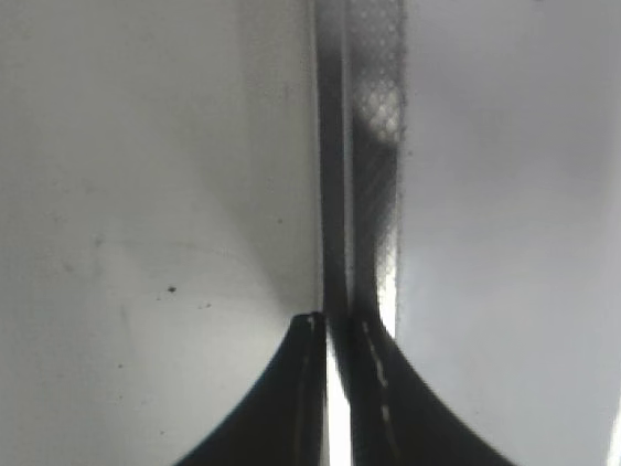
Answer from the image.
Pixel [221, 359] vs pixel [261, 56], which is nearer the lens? Pixel [261, 56]
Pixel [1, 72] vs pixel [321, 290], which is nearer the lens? Pixel [1, 72]
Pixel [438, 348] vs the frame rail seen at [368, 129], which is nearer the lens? The frame rail seen at [368, 129]
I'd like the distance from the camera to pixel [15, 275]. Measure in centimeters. 12.7 centimetres
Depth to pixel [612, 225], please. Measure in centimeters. 13.1 centimetres
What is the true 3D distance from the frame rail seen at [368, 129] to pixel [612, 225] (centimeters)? 6.5 centimetres
